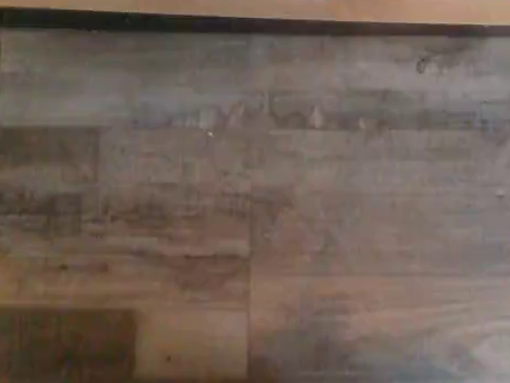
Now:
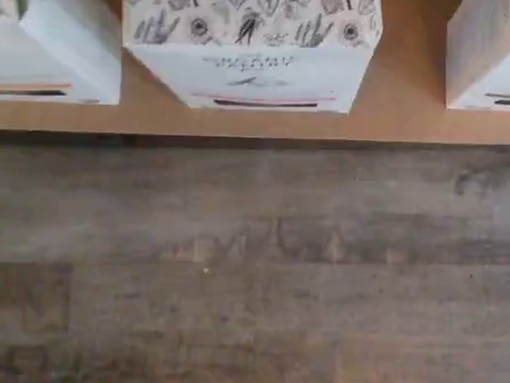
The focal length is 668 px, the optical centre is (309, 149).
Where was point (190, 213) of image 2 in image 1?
[197, 87]
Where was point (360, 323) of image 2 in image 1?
[337, 176]
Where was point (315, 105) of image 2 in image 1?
out of view
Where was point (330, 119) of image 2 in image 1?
[312, 2]
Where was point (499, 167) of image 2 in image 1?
[454, 51]
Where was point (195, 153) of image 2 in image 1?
[200, 38]
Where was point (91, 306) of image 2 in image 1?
[117, 162]
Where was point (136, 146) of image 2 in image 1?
[150, 31]
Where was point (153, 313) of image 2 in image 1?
[167, 168]
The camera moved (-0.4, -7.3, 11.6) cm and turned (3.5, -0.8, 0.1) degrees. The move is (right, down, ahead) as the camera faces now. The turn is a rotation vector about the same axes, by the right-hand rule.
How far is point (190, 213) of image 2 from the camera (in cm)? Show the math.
Same point in image 1: (197, 87)
Lens distortion: small
With the camera's turn undone = (197, 87) rotated by (-3.5, 0.8, -0.1) degrees = (207, 128)
Disparity in y = 128 - 213 = -85 px
Pixels from centre = 128 - 149 = -21 px
Depth = (focal length * move down - pixels from centre * move ahead) / disparity = (668 * (-7.3) - (-21) * 11.6) / (-85) = (-4876.4 - (-243.6)) / (-85) = -4632.8 / (-85) = 54.5 cm
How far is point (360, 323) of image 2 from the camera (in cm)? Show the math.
Same point in image 1: (337, 176)
Lens distortion: small
With the camera's turn undone = (337, 176) rotated by (-3.5, 0.8, -0.1) degrees = (347, 217)
Disparity in y = 217 - 323 = -106 px
Pixels from centre = 217 - 149 = 68 px
Depth = (focal length * move down - pixels from centre * move ahead) / disparity = (668 * (-7.3) - 68 * 11.6) / (-106) = (-4876.4 - 788.8) / (-106) = -5665.2 / (-106) = 53.4 cm
